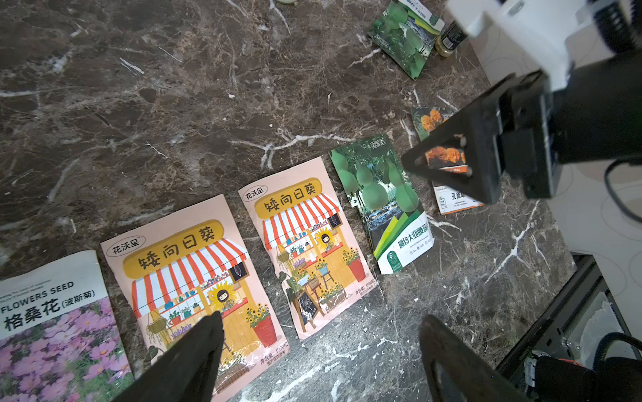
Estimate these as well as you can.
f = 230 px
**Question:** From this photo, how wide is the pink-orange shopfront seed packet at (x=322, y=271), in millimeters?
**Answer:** 107 millimeters

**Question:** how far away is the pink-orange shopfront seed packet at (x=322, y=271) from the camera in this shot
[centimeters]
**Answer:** 26.7 centimeters

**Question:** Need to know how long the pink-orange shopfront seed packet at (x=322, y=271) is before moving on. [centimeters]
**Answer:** 17.2 centimeters

